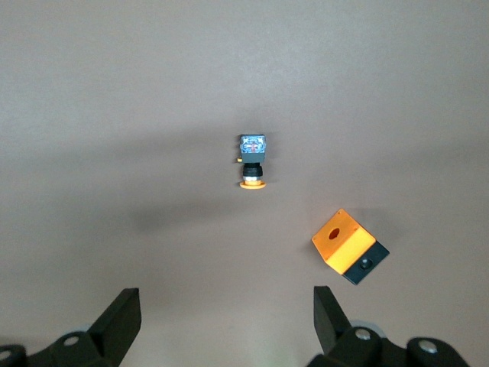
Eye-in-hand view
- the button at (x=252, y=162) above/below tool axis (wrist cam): up by 61 millimetres
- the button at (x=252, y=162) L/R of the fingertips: right
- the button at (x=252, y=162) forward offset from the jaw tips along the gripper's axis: 270 millimetres
